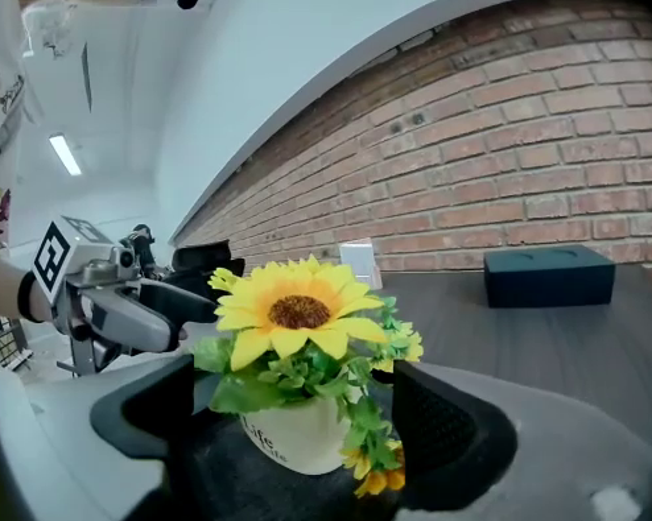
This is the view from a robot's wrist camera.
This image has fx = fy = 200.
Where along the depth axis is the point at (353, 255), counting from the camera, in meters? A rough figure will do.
0.56 m
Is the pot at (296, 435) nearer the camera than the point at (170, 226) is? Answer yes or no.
yes
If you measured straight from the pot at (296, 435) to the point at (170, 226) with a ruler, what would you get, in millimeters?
3240 mm
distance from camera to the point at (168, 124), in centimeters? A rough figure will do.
156 cm
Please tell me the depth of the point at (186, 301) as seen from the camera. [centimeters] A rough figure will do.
20 cm
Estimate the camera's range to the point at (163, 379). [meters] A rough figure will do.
0.06 m
